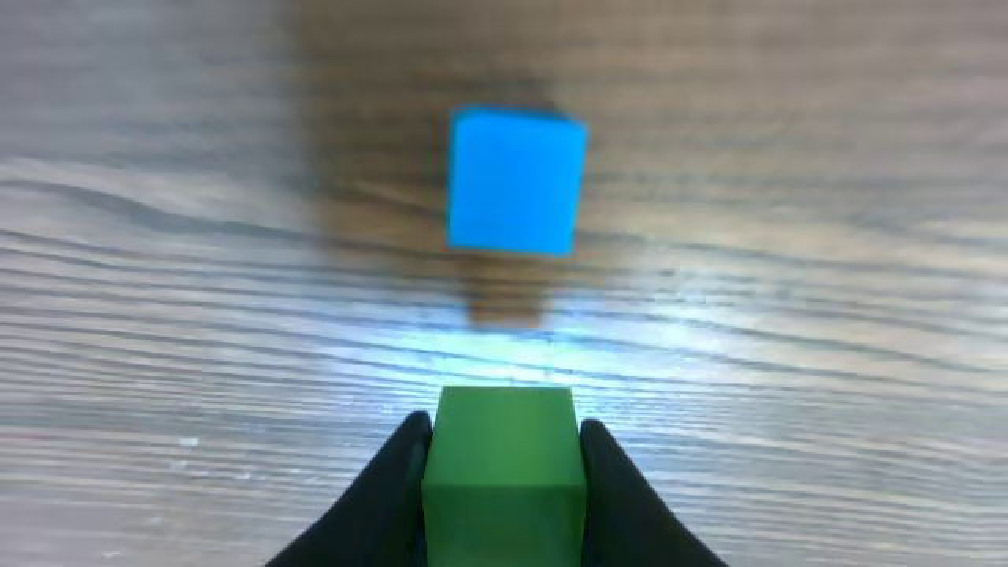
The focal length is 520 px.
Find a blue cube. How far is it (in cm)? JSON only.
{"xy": [515, 178], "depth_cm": 10.8}
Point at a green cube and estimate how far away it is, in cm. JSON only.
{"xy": [504, 482], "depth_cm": 8.0}
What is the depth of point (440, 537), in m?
0.082
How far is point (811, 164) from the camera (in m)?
0.128
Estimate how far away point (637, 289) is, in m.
0.141
